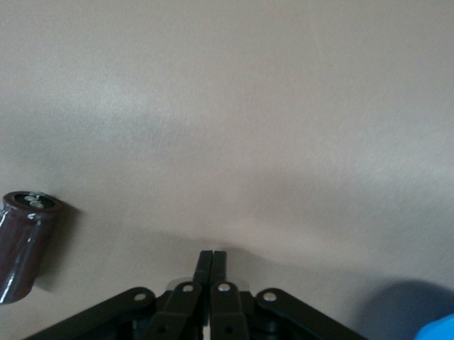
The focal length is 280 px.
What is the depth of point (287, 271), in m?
0.169
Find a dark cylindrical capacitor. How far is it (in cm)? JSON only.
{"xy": [29, 214], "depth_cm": 15.5}
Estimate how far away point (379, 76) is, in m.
0.157
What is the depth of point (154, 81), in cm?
16.8
